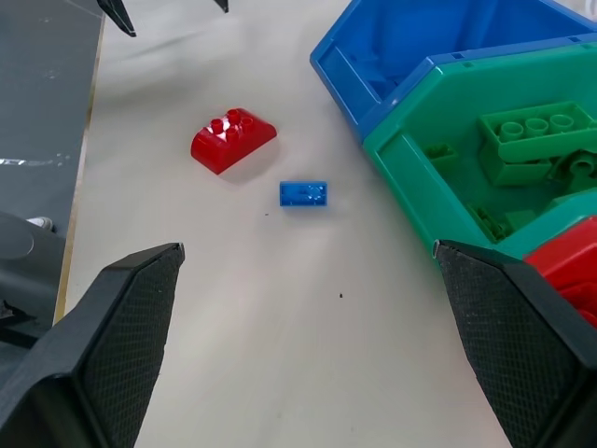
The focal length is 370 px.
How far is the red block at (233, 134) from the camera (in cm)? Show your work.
Physical size ~ 5.5 cm
Opposite edges: (197, 159), (258, 118)
Apparent size = sqrt((258 - 197)**2 + (159 - 118)**2) = 73 px
Depth = focal length * physical size / apparent size = 370 * 5.5 / 73 = 27.9 cm
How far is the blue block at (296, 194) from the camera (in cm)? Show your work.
Physical size ~ 3.0 cm
Opposite edges: (280, 194), (326, 194)
Apparent size = 326 - 280 = 46 px
Depth = focal length * physical size / apparent size = 370 * 3.0 / 46 = 24.1 cm
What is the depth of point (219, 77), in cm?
34.1
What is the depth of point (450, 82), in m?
0.211
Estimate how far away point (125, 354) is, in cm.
6.6
